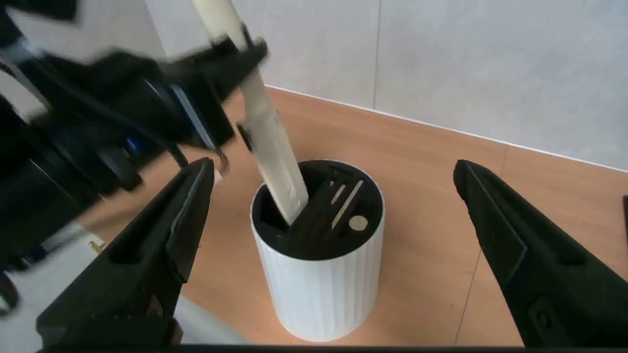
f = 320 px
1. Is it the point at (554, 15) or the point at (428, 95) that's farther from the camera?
The point at (428, 95) is more distant.
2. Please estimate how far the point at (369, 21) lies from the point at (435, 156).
Approximately 32.4 centimetres.
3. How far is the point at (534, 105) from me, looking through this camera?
The point at (534, 105) sits about 60.5 centimetres away.
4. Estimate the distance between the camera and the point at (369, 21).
Looks like 67.0 centimetres.
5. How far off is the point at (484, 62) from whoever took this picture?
Looks like 60.4 centimetres.
